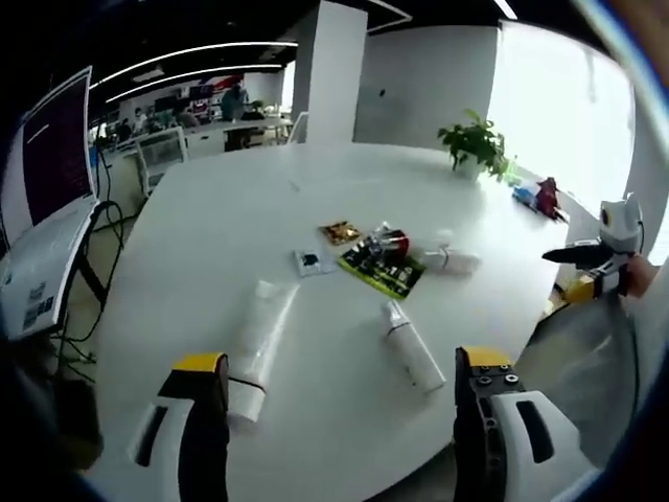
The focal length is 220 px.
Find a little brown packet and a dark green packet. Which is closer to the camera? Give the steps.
Little brown packet: pixel (340, 232), depth ≈ 40.9 cm
Dark green packet: pixel (383, 267), depth ≈ 34.1 cm
Depths: 34.1 < 40.9
Closer: dark green packet
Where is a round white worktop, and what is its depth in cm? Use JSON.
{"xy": [239, 225], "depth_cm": 40.5}
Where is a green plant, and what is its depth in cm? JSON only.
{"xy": [477, 145], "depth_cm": 80.9}
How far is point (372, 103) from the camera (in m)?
3.061
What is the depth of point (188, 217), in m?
0.416
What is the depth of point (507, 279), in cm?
34.9
